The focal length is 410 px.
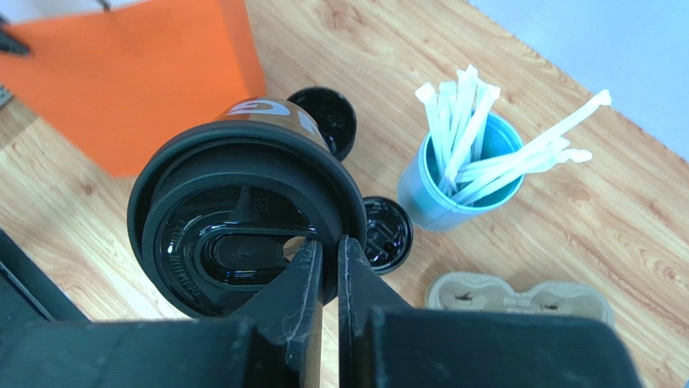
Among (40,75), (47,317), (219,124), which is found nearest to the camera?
(219,124)

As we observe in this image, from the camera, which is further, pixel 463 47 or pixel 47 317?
pixel 463 47

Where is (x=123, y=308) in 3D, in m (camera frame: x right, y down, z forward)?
(-0.289, 0.150, 0.514)

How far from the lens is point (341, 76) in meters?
0.601

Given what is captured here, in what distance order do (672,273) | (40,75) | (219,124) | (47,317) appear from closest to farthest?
(219,124) < (40,75) < (47,317) < (672,273)

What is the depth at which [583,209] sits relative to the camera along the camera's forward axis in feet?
1.868

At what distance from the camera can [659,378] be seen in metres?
0.524

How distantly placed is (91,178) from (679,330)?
814 mm

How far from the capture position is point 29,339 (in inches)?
1.27

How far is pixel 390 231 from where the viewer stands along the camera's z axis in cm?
47.3

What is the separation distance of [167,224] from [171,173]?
0.018 metres

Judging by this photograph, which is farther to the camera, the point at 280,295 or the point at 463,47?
the point at 463,47

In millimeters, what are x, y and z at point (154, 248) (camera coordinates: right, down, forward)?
(-67, 19, 139)

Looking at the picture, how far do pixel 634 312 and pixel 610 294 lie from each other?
3.7cm

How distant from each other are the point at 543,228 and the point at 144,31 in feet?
1.719

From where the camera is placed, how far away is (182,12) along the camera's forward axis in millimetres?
305

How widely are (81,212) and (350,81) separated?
0.420 m

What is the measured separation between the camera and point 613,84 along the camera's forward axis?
1.889ft

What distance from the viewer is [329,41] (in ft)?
2.009

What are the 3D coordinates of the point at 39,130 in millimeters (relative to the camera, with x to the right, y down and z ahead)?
(-439, -91, 563)

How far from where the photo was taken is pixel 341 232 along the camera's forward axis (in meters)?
0.145

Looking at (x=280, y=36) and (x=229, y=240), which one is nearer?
(x=229, y=240)

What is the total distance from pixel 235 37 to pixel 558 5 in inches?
16.93
